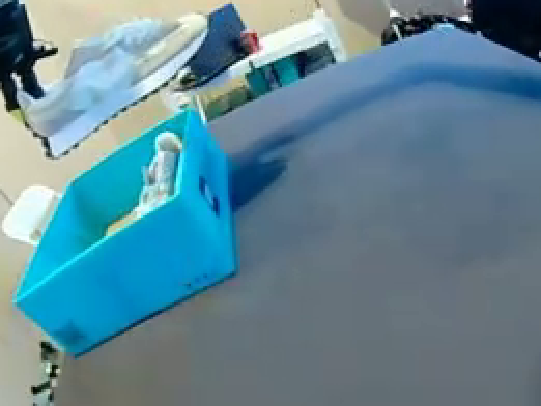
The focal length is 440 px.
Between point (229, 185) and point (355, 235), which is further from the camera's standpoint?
point (229, 185)

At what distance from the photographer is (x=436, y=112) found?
0.696 metres

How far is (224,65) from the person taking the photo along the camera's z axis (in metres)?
1.870

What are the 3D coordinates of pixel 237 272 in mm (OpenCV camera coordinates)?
(-44, 91, 578)

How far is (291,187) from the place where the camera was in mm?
690

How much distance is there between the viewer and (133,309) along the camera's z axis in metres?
0.580

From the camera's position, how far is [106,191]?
2.883 feet

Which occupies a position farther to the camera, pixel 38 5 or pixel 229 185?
pixel 38 5

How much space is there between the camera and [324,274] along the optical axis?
0.498 m

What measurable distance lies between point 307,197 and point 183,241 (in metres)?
0.200

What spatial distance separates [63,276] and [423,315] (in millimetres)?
445

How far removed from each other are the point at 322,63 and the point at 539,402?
180.5cm

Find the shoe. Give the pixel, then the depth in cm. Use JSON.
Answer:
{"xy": [121, 69], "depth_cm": 54.9}

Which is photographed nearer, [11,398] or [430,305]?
[430,305]

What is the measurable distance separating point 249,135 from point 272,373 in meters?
0.619

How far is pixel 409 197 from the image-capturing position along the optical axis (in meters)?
0.542

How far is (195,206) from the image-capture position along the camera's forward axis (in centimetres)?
54.4

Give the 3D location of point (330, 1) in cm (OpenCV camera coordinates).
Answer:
(28.9, -114.6, 224.5)
